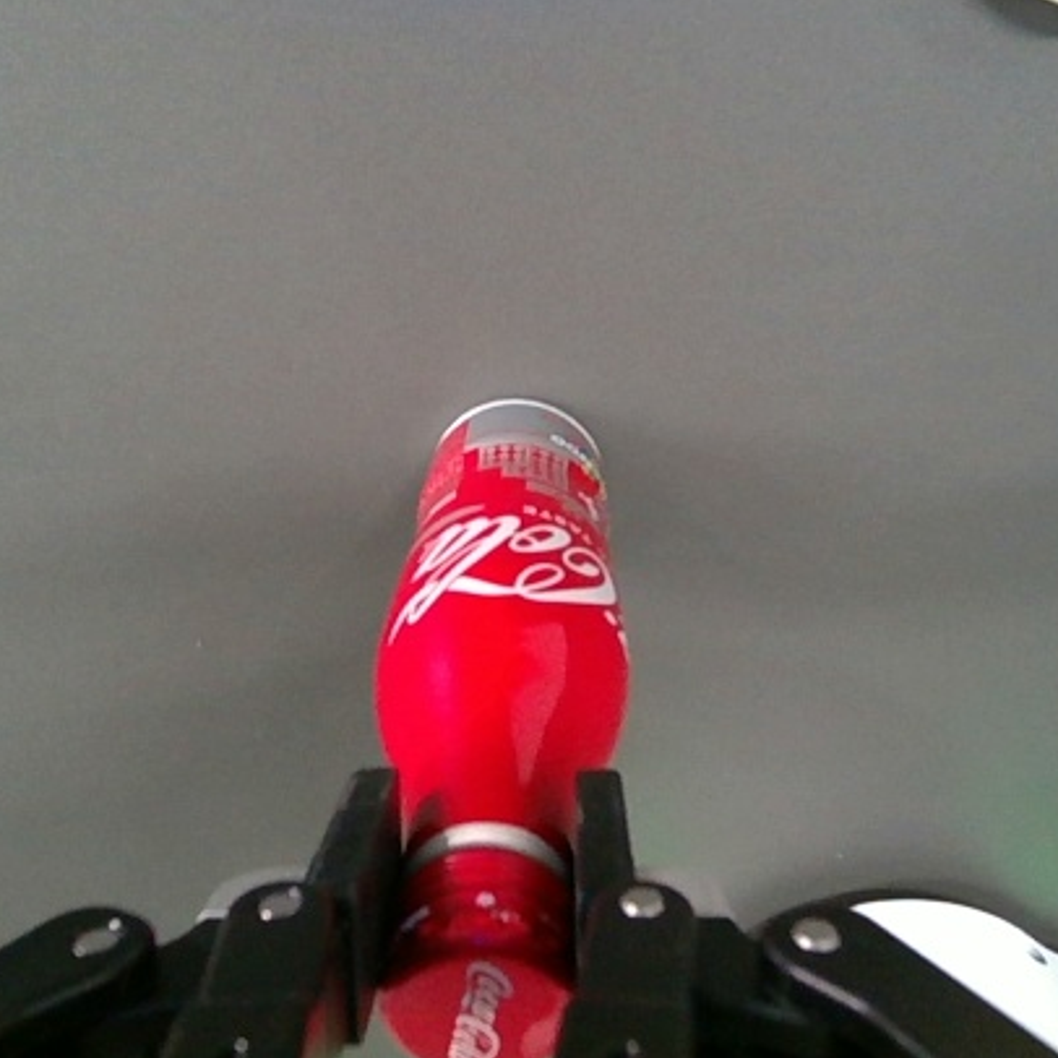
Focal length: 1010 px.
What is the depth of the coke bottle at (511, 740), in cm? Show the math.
Real size ≈ 4.2 cm
Opposite edges: (378, 723), (614, 753)
Apparent size = √((614 − 378)² + (753 − 723)²) = 238 px
Distance = focal length × real size ÷ apparent size = 1010 × 4.2 ÷ 238 = 17.8 cm
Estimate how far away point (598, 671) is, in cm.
18.2
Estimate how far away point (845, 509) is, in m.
0.308
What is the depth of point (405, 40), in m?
0.253
